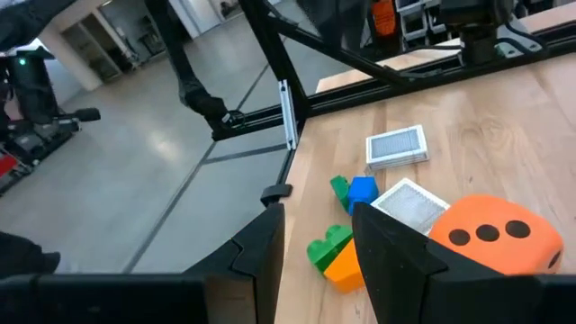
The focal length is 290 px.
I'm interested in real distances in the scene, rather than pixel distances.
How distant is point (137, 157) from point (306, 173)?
344.1 cm

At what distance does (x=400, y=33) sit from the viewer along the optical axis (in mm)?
2024

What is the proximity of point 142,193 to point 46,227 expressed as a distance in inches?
53.14

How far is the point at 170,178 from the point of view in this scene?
8.767 ft

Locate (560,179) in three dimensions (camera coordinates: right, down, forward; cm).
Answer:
(31.1, 1.8, 32.9)

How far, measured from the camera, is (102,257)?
2183 mm

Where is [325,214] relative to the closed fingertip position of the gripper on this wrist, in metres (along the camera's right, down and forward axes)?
(0.045, 0.060, 0.334)

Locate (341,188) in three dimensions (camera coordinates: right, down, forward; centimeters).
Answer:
(7.6, 3.6, 42.3)

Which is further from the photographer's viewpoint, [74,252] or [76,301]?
[74,252]

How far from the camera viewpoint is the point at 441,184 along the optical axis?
15.48 inches

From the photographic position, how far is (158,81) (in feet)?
18.322

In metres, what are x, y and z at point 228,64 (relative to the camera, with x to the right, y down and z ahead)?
(-0.920, -1.493, 4.341)

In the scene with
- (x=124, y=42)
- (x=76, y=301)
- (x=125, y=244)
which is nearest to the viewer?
(x=76, y=301)

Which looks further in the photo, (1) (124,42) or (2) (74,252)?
(1) (124,42)

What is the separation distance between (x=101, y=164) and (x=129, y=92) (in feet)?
6.713

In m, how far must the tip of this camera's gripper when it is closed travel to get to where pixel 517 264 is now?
0.204

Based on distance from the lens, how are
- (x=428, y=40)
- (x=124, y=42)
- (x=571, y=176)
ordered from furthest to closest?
(x=124, y=42) → (x=428, y=40) → (x=571, y=176)

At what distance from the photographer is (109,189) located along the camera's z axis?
3.082 meters

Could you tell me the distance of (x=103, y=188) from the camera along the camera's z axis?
3161 millimetres

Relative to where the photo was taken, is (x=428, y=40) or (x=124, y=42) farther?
(x=124, y=42)

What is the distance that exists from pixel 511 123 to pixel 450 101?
115 millimetres

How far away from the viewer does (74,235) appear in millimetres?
2647

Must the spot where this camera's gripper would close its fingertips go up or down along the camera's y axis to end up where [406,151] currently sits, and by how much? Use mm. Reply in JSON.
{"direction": "up", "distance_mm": 37}

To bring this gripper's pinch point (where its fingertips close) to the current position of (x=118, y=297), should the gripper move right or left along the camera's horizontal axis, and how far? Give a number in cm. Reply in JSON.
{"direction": "left", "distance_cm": 3.1}

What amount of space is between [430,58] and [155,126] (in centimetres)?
399.1

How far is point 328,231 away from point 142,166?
3.247 m

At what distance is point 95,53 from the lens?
16.728 ft
